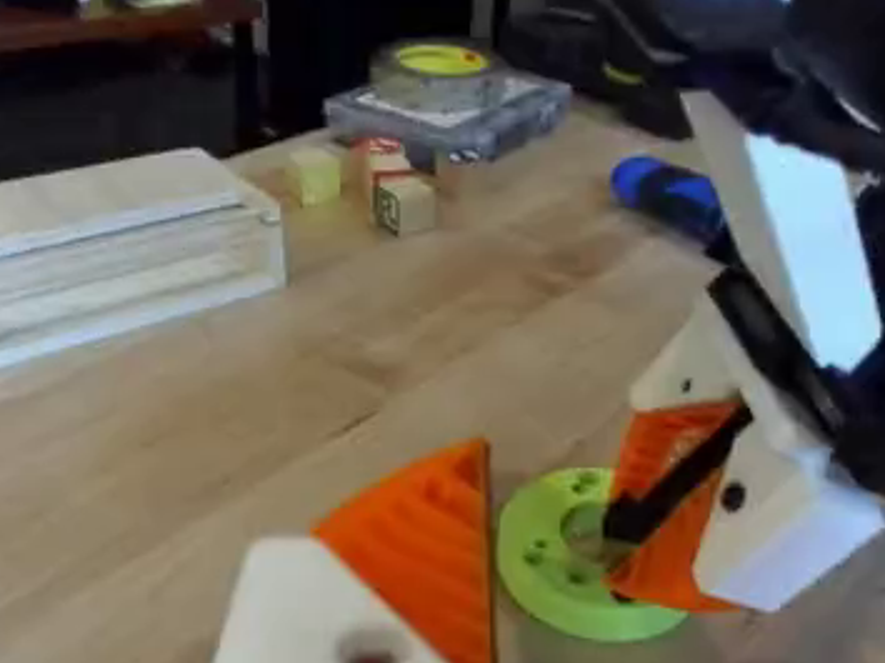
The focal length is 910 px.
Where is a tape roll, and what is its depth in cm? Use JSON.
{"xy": [436, 76], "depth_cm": 72.7}
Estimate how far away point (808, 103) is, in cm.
15.2
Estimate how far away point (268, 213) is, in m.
0.533
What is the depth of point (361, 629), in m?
0.113
